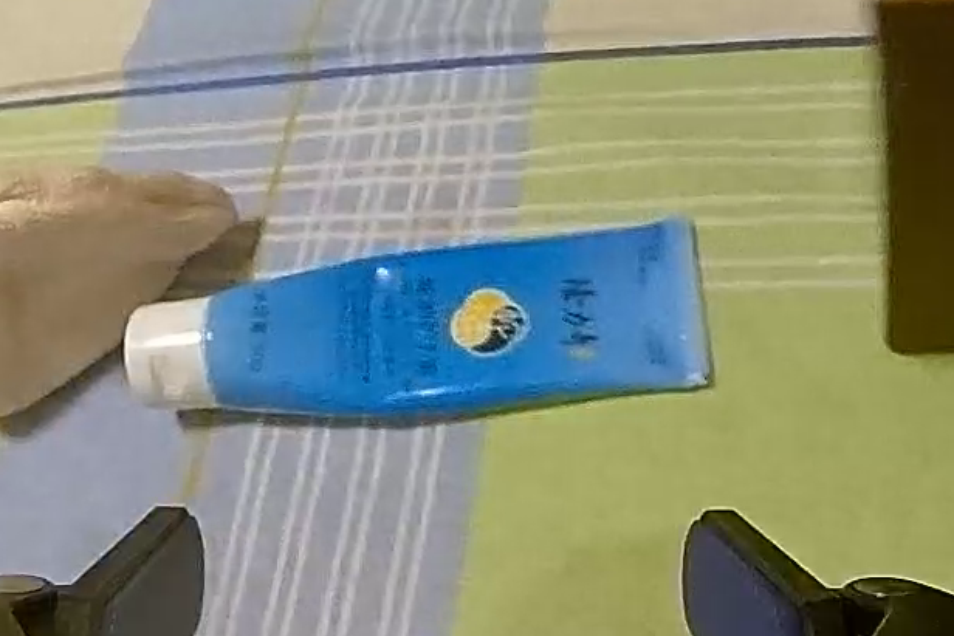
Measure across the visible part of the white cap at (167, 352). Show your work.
True span ~ 2.6 cm
Edges: (162, 302), (174, 408)
Span in the image = sqrt((174 - 162)**2 + (408 - 302)**2) = 107 px
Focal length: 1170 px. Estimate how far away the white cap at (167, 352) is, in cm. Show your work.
Distance from the camera = focal length * true span / span in the image = 1170 * 2.6 / 107 = 28.4 cm
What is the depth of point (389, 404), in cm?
27.3
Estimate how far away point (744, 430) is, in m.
0.250
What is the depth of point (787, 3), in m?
0.306
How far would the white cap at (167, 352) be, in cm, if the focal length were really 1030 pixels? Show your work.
Distance from the camera = focal length * true span / span in the image = 1030 * 2.6 / 107 = 25.0 cm
